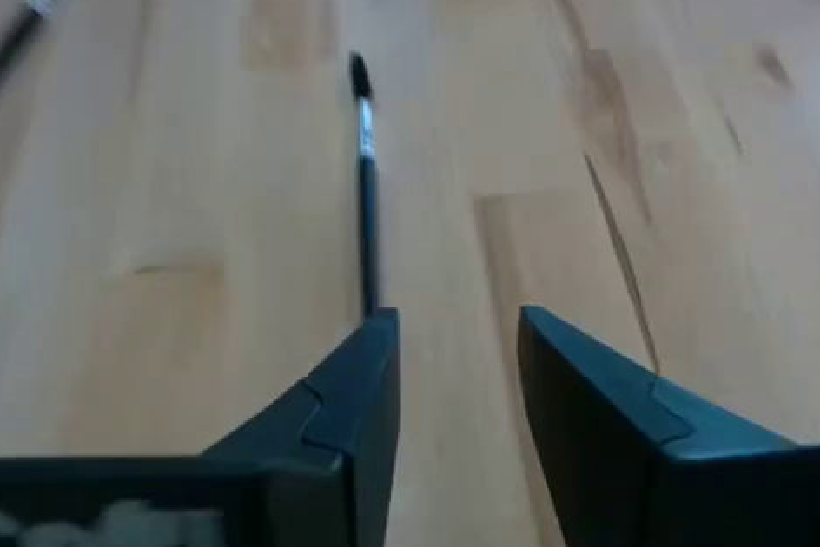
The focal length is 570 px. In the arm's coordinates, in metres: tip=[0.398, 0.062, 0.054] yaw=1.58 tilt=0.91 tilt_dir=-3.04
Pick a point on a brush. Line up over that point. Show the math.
Brush: pixel (367, 176)
Going straight down, the gripper lands at: (479, 418)
Gap right in the image ≈ -0.035 m
Gap up in the image ≈ 0.085 m
Image right, in the arm's axes = (cos(yaw), sin(yaw)) = (cos(1.58), sin(1.58)) = (-0.009, 1.000)
Image up, in the arm's axes = (-sin(yaw), cos(yaw)) = (-1.000, -0.009)
Move = gap right × image right + gap up × image up = -0.035 × (-0.009, 1.000) + 0.085 × (-1.000, -0.009) = (-0.085, -0.036) m
New position = tip + move = (0.398, 0.062) + (-0.085, -0.036) = (0.313, 0.026) m
Distance to move = √((-0.085)² + (-0.036)²) = 0.092 m
Already lined up (within 0.02 m)? 0.092 ≥ 0.02, so no
